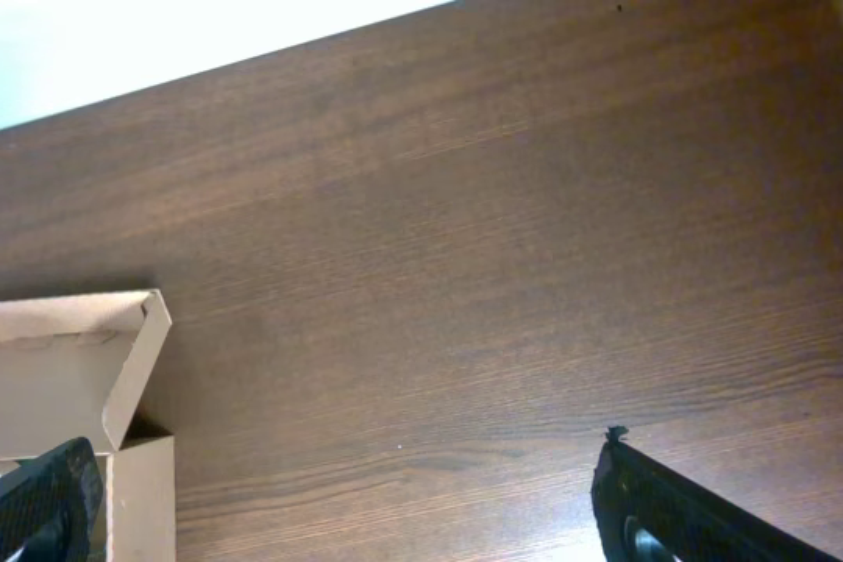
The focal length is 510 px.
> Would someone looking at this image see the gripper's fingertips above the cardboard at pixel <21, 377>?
no
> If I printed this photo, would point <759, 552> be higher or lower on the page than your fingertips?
lower
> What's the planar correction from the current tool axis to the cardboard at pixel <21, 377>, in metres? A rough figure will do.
left: 0.28 metres; down: 0.18 metres
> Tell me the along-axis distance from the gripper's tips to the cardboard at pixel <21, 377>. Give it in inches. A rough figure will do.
11 inches
